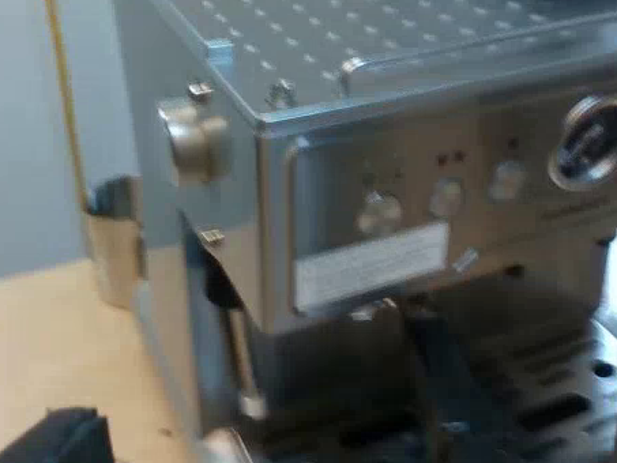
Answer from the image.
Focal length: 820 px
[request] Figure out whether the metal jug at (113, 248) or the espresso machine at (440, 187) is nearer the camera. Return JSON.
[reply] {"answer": "espresso machine"}
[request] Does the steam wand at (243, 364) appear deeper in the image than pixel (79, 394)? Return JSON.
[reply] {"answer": false}
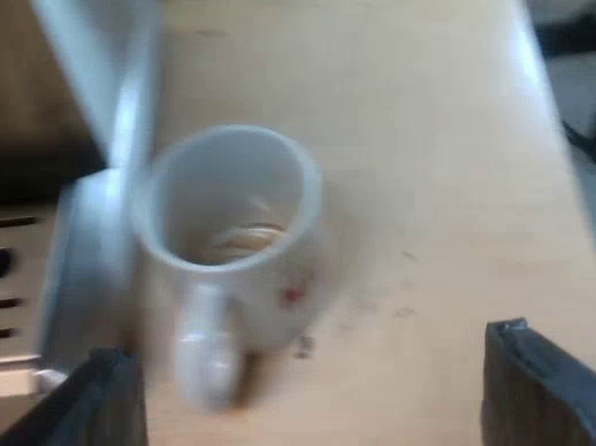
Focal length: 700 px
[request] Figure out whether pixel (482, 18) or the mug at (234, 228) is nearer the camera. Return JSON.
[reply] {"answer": "mug at (234, 228)"}
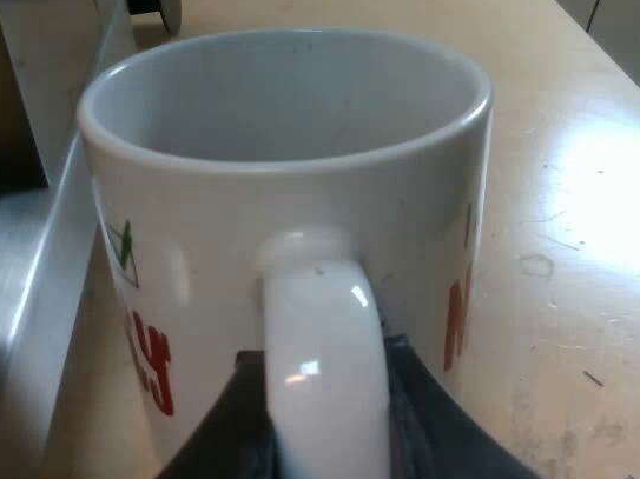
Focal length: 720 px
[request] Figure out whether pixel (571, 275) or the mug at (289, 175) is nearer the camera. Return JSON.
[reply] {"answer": "mug at (289, 175)"}
